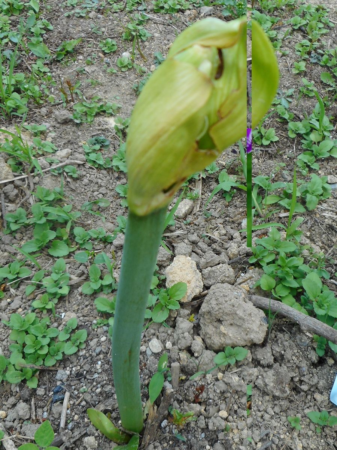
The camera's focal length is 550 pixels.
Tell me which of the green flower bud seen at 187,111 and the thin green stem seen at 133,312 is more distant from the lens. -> The thin green stem
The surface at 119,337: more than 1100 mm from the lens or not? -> No
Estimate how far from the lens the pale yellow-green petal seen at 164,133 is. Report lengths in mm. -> 362 mm
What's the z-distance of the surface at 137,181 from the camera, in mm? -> 386 mm
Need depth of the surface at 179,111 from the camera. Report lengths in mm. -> 356 mm
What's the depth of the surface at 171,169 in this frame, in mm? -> 377 mm
